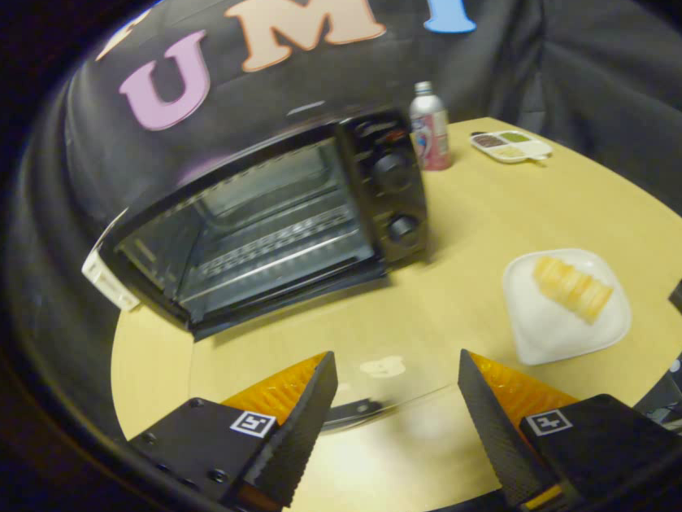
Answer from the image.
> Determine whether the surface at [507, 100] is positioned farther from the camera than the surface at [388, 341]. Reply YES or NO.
YES
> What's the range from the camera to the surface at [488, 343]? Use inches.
7.9 inches
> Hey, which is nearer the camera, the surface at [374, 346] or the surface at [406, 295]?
The surface at [374, 346]
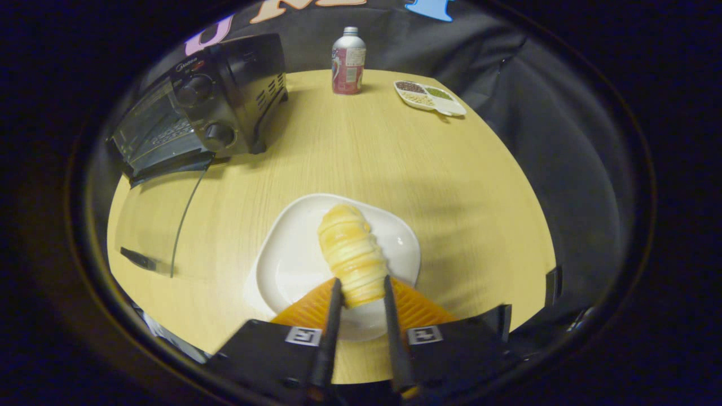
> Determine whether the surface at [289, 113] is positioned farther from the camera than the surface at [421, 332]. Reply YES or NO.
YES
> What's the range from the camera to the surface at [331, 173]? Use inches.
8.4 inches
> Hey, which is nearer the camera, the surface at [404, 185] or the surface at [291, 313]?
The surface at [291, 313]
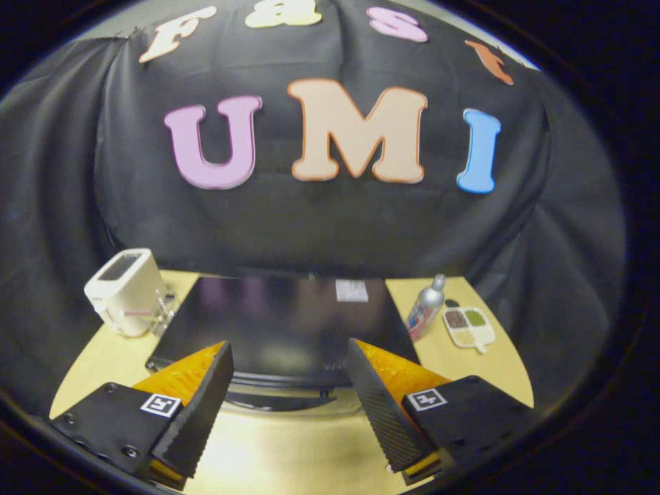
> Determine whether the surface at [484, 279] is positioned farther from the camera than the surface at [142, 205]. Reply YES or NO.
YES
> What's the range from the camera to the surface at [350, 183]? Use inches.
23.2 inches
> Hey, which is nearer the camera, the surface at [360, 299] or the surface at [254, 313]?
The surface at [254, 313]
